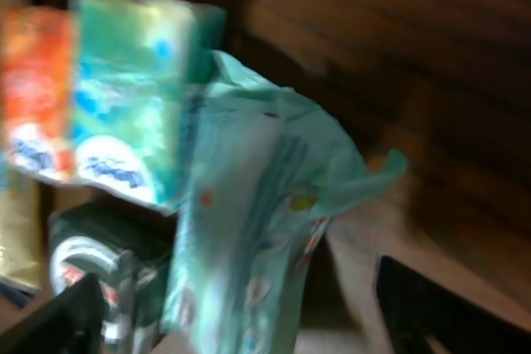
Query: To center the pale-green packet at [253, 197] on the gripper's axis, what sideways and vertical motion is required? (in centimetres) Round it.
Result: right: 1 and up: 3
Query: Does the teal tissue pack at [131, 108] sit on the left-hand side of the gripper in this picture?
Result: yep
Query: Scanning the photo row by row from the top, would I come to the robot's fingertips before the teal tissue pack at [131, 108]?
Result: nope
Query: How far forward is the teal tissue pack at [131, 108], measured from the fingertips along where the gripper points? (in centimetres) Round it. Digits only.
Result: 4
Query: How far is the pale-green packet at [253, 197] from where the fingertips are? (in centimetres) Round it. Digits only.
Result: 3
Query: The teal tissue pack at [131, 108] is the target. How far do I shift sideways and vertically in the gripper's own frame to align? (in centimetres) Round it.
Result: left: 3 and up: 5
